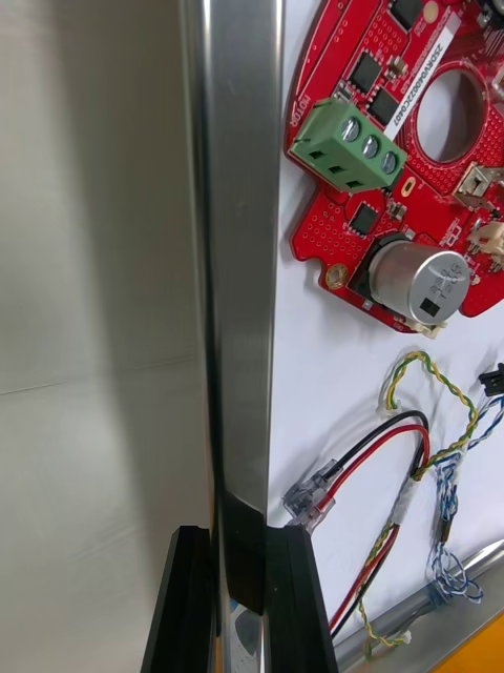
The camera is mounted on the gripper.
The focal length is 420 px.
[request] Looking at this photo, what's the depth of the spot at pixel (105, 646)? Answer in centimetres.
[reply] The spot at pixel (105, 646) has a depth from the camera of 16.0 centimeters.
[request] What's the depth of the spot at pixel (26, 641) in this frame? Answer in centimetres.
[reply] Relative to the camera, the spot at pixel (26, 641) sits at a depth of 14.0 centimeters.
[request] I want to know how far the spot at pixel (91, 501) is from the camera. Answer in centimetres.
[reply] The distance from the camera to the spot at pixel (91, 501) is 12.6 centimeters.
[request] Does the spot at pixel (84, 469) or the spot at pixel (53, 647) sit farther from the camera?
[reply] Of the spot at pixel (84, 469) and the spot at pixel (53, 647), the camera is farther from the spot at pixel (53, 647).
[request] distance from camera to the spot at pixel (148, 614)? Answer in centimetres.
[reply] In this image, the depth of the spot at pixel (148, 614) is roughly 16.3 centimeters.
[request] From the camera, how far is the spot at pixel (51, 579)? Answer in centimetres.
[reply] The camera is separated from the spot at pixel (51, 579) by 13.3 centimeters.
